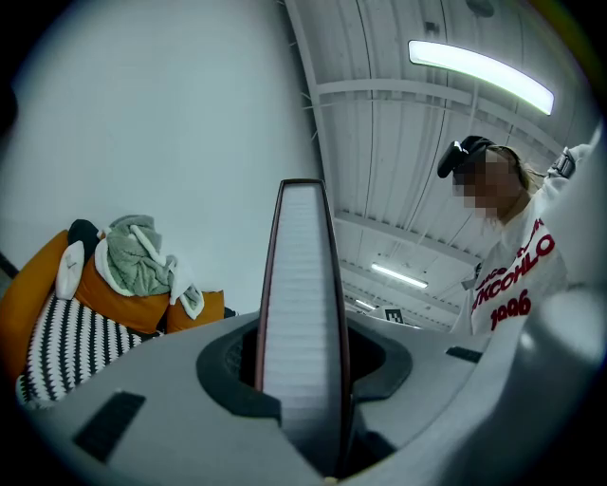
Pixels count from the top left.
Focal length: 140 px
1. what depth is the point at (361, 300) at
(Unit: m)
5.173
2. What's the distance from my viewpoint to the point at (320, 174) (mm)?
2092
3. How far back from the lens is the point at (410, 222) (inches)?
75.9
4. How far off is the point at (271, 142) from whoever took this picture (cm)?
118.5
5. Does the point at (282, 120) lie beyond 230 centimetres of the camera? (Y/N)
N
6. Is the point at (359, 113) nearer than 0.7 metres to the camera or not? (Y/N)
N
